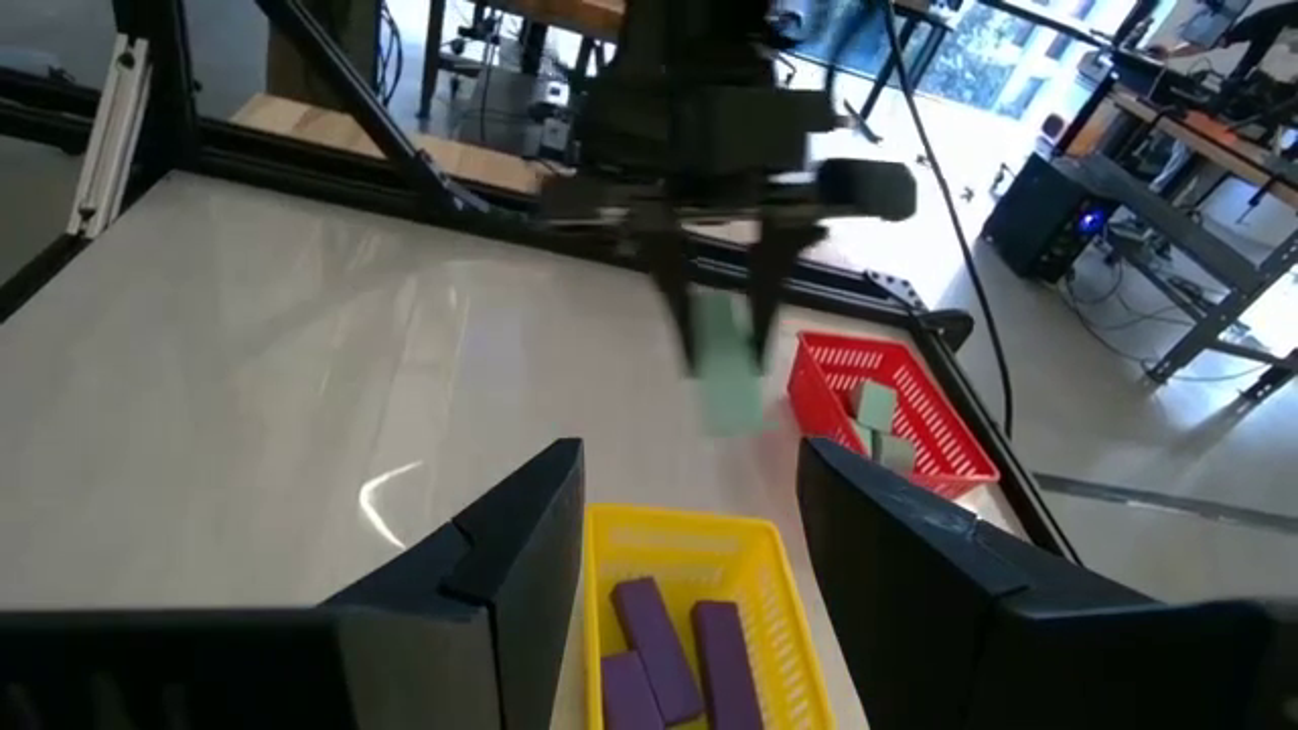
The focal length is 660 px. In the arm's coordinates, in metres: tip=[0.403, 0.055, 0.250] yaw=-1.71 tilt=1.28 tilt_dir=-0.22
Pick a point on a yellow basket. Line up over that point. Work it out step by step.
Yellow basket: pixel (680, 589)
Where the gripper would land: below the picture
Gap right in the picture ≈ 0.077 m
Gap up in the picture ≈ 0.145 m
Picture right, in the arm's axes = (cos(yaw), sin(yaw)) = (cos(-1.71), sin(-1.71)) = (-0.139, -0.990)
Picture up, in the arm's axes = (-sin(yaw), cos(yaw)) = (0.990, -0.139)
Move = gap right × picture right + gap up × picture up = 0.077 × (-0.139, -0.990) + 0.145 × (0.990, -0.139) = (0.133, -0.096) m
Goal = tip + move = (0.403, 0.055) + (0.133, -0.096) = (0.536, -0.041) m
Distance to move = √(0.133² + (-0.096)²) = 0.164 m
Already lined up (within 0.02 m)? 0.164 ≥ 0.02, so no
